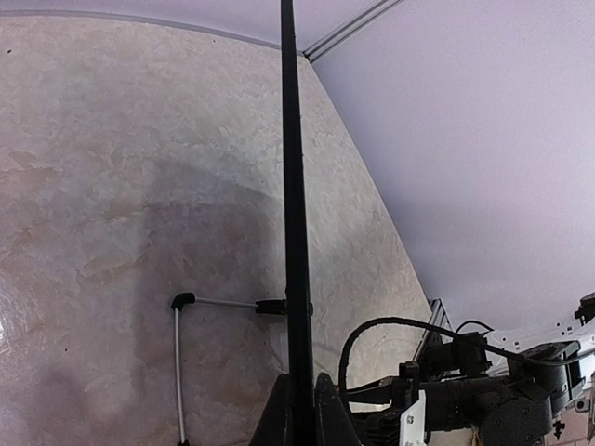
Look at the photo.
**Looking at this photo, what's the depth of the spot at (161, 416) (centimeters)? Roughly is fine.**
approximately 23 centimeters

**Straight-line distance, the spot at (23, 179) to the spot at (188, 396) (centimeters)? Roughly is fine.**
approximately 24 centimeters

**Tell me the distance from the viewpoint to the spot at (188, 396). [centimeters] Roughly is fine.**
approximately 26 centimeters

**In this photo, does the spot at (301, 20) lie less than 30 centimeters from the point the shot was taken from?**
no

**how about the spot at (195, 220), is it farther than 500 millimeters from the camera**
no

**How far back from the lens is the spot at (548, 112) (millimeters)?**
approximately 533 millimeters

